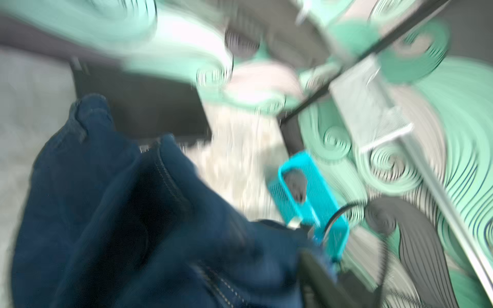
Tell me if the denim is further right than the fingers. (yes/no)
No.
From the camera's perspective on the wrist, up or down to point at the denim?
up
